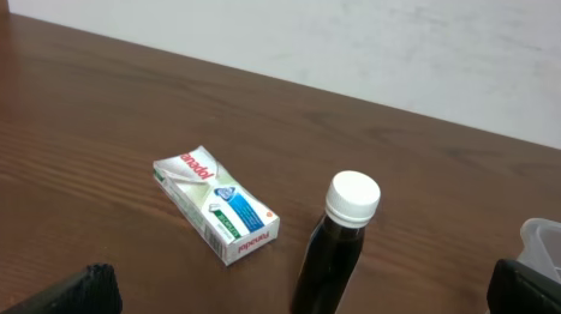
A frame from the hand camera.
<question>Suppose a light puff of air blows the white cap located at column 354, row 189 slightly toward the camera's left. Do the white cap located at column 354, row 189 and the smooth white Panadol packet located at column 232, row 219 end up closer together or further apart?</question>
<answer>closer together</answer>
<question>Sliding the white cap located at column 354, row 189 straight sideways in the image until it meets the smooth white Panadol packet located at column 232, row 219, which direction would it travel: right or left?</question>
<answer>left</answer>
